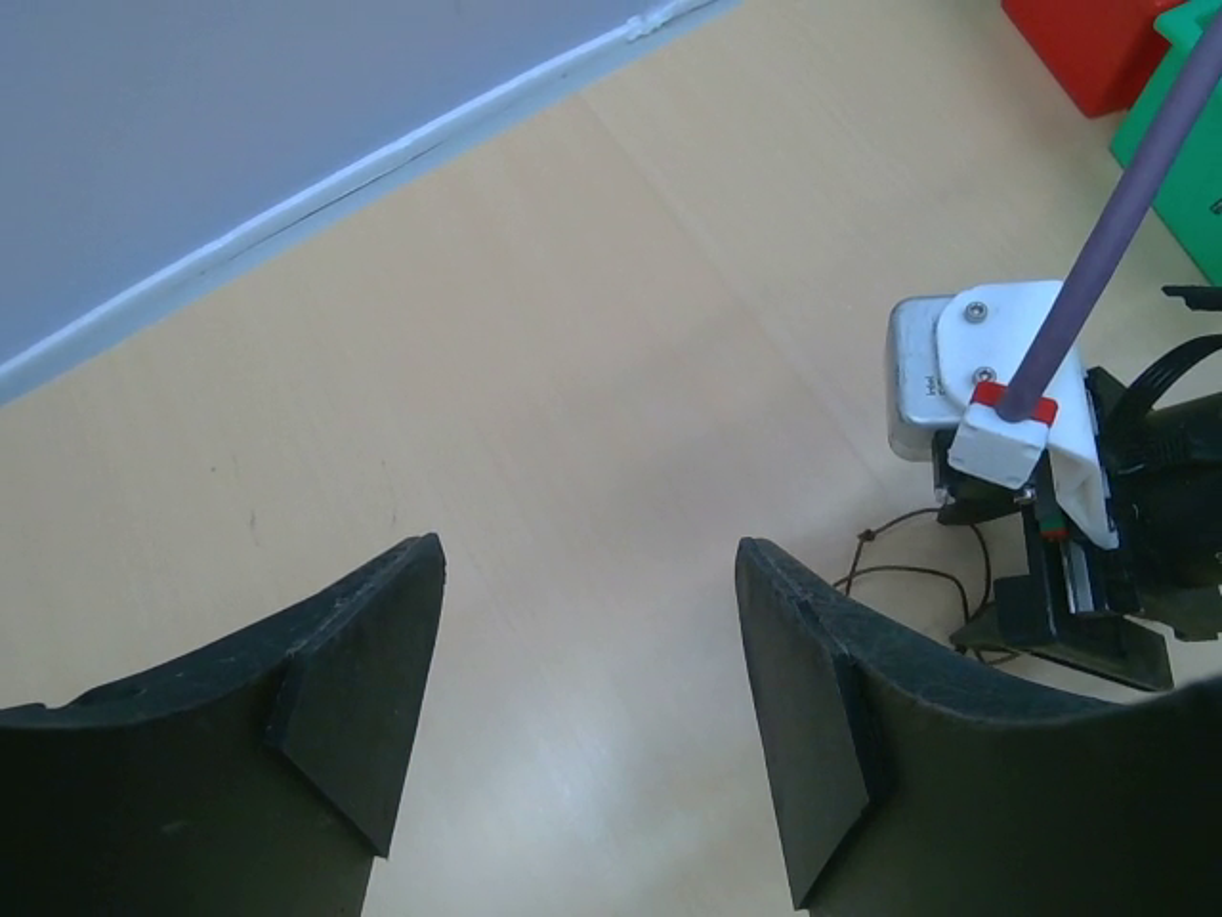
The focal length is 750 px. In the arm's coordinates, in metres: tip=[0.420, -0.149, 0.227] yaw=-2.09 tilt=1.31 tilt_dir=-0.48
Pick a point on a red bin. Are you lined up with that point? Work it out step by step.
Red bin: at (1100, 46)
Where the gripper would land, going straight down: (671, 687)
Offset right in the image ≈ 0.239 m
Offset up in the image ≈ 0.310 m
Image right, in the arm's axes = (cos(yaw), sin(yaw)) = (cos(-2.09), sin(-2.09)) = (-0.496, -0.868)
Image up, in the arm's axes = (-sin(yaw), cos(yaw)) = (0.868, -0.496)
Move = offset right × image right + offset up × image up = 0.239 × (-0.496, -0.868) + 0.310 × (0.868, -0.496) = (0.151, -0.361) m
Goal = tip + move = (0.420, -0.149) + (0.151, -0.361) = (0.571, -0.510) m
Distance to move = √(0.151² + (-0.361)²) = 0.391 m
Lined up (within 0.02 m)? 0.391 ≥ 0.02, so no
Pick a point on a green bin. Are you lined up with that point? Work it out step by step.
Green bin: at (1190, 199)
Where the gripper would land, going straight down: (671, 687)
Offset right in the image ≈ 0.266 m
Offset up in the image ≈ 0.222 m
Image right, in the arm's axes = (cos(yaw), sin(yaw)) = (cos(-2.09), sin(-2.09)) = (-0.496, -0.868)
Image up, in the arm's axes = (-sin(yaw), cos(yaw)) = (0.868, -0.496)
Move = offset right × image right + offset up × image up = 0.266 × (-0.496, -0.868) + 0.222 × (0.868, -0.496) = (0.061, -0.341) m
Goal = tip + move = (0.420, -0.149) + (0.061, -0.341) = (0.481, -0.490) m
Distance to move = √(0.061² + (-0.341)²) = 0.346 m
Lined up (within 0.02 m)? 0.346 ≥ 0.02, so no
